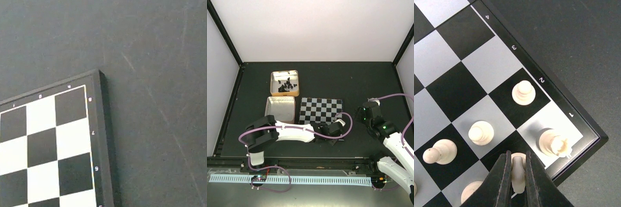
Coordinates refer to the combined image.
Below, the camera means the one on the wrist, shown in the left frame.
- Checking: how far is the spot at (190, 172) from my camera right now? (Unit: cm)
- 22.7 cm
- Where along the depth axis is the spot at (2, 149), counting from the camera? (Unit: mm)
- 300 mm
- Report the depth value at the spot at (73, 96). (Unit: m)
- 0.287 m
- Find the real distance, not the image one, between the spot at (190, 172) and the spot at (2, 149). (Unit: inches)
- 7.0 in
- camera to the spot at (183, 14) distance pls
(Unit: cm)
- 28.8 cm
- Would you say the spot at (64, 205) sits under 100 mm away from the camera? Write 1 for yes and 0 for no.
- 0
